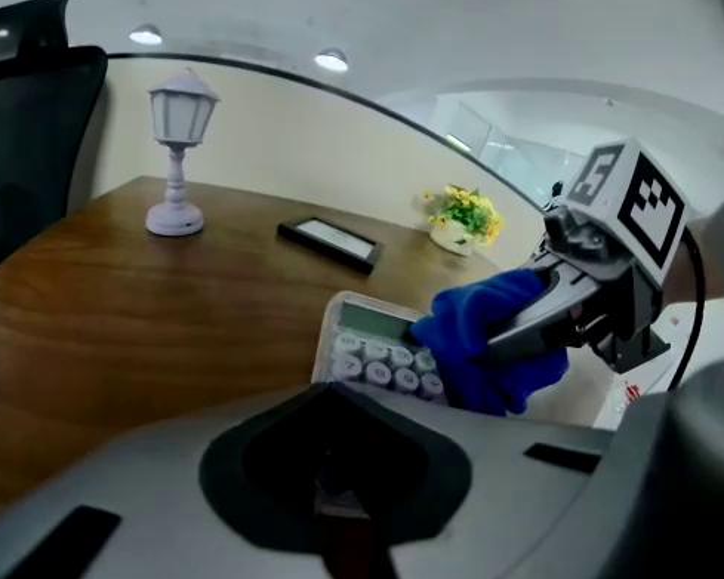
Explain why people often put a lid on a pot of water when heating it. A lid traps heat and steam, so the water boils sooner and uses less energy.
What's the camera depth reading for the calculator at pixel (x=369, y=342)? 15.3 centimetres.
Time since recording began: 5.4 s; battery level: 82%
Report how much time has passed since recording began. 5.4 seconds have passed since recording began.
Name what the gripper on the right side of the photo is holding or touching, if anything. It is holding a bunched-up blue cloth.
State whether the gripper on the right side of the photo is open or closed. Closed on a blue cloth
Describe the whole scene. A brown wooden table stands against a pale wall, with a white lantern-style lamp, a black-framed item, a calculator and a pot of yellow flowers on it. A gripper with black-and-white markers reaches in from the right with a blue cloth over part of the calculator. A dark chair is on the left and round ceiling lights are above.
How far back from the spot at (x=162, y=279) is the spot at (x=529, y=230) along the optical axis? 77.1 centimetres.
